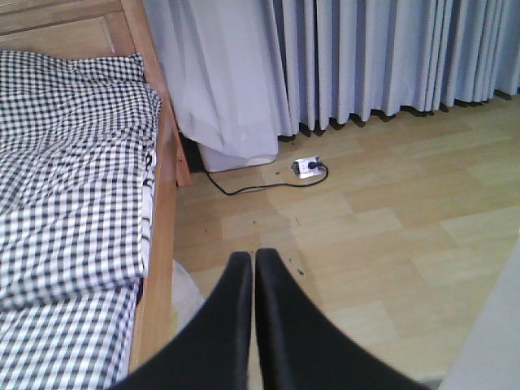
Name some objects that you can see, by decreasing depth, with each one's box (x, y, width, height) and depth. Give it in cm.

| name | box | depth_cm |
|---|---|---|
| white power strip | [291, 156, 34, 23] | 175.0 |
| gray curtain | [145, 0, 375, 158] | 162.3 |
| wooden bed frame | [0, 0, 190, 370] | 138.3 |
| black checkered bedding | [0, 50, 160, 339] | 107.5 |

